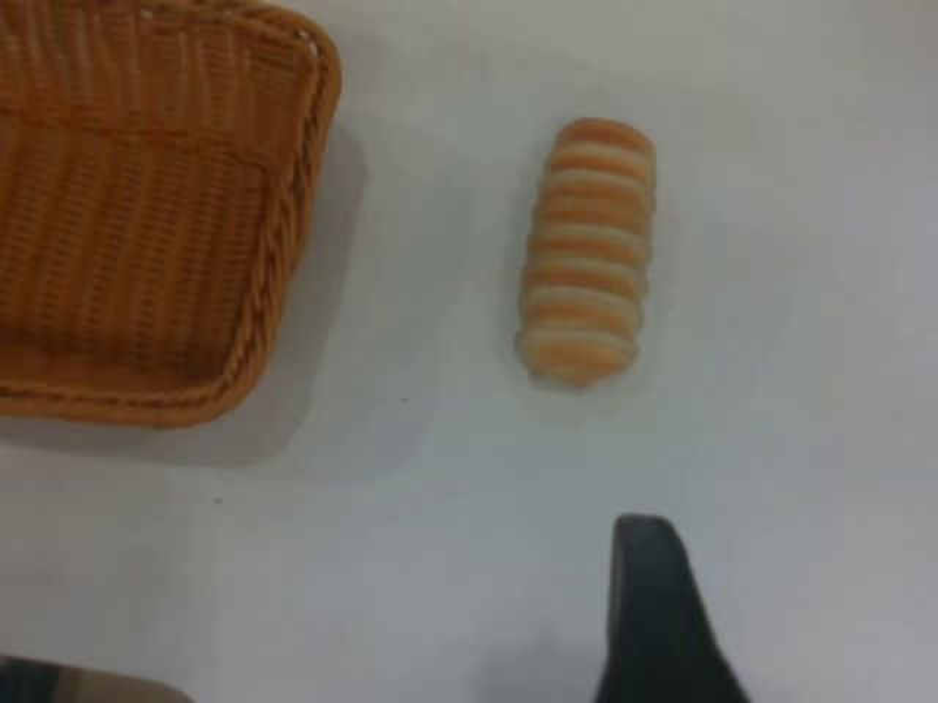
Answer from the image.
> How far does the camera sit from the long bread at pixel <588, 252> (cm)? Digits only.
44.0
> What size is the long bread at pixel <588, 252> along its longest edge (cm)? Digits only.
14.0
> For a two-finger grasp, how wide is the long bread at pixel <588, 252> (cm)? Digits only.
6.3
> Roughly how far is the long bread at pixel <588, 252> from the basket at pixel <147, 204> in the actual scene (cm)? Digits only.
23.3
